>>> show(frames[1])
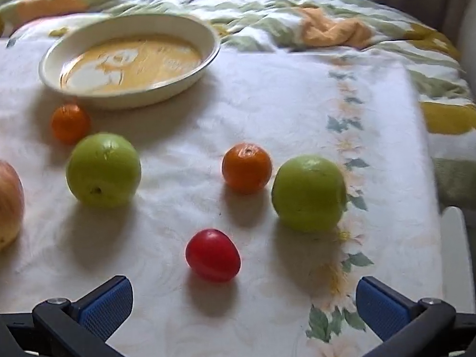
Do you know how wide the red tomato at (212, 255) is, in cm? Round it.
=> About 4 centimetres
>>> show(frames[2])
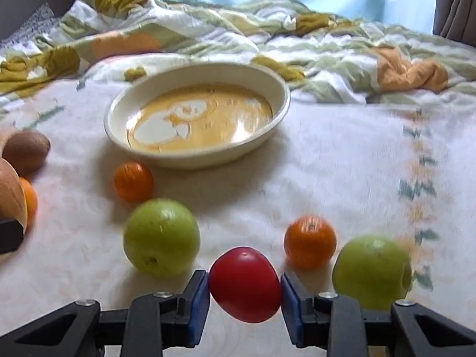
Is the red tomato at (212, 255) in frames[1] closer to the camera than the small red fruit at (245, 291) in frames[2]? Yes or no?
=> No
